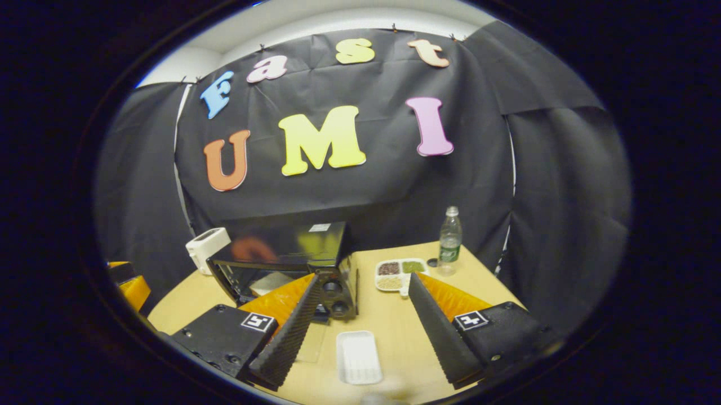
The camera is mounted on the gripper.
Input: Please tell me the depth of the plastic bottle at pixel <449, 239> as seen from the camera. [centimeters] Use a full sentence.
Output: The distance from the camera to the plastic bottle at pixel <449, 239> is 42 cm.
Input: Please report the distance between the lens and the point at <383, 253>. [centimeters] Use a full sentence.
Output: The range from the camera to the point at <383, 253> is 62 cm.
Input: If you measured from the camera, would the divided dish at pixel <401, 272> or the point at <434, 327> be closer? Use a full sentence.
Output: Measured from the camera, the closer of the divided dish at pixel <401, 272> and the point at <434, 327> is the point at <434, 327>.
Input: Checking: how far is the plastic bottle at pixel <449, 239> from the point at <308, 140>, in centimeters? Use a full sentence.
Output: The estimated distance from the point at <308, 140> to the plastic bottle at pixel <449, 239> is 59 cm.
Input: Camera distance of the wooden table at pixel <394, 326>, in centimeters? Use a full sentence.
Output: The wooden table at pixel <394, 326> is at a depth of 30 cm.
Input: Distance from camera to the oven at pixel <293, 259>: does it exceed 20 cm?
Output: yep
